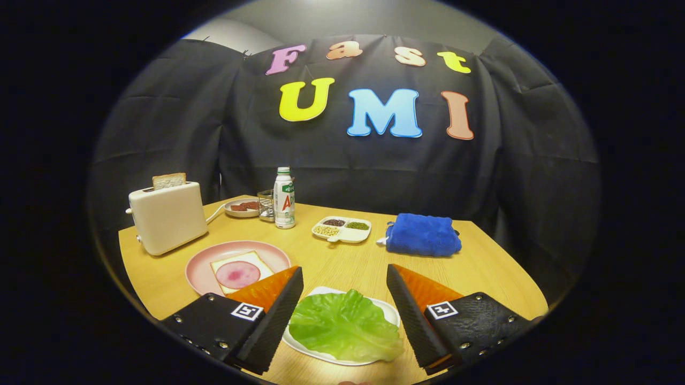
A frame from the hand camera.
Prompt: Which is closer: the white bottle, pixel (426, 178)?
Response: the white bottle

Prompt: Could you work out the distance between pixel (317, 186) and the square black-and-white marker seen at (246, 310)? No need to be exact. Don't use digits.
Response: eight hundred nine millimetres

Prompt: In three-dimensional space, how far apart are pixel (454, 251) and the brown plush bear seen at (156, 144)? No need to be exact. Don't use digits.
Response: not found

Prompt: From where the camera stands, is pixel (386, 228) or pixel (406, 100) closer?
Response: pixel (386, 228)

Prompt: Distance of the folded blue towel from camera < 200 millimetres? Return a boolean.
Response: false

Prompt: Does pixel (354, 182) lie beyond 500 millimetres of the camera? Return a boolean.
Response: true

